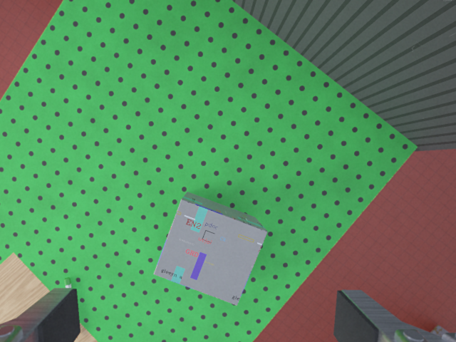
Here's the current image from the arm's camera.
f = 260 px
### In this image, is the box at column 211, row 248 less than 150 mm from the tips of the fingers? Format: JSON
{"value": false}

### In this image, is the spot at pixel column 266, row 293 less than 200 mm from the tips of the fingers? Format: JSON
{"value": false}

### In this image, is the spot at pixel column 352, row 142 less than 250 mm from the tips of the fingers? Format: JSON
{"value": false}

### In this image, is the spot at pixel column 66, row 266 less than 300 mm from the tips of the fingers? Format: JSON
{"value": false}

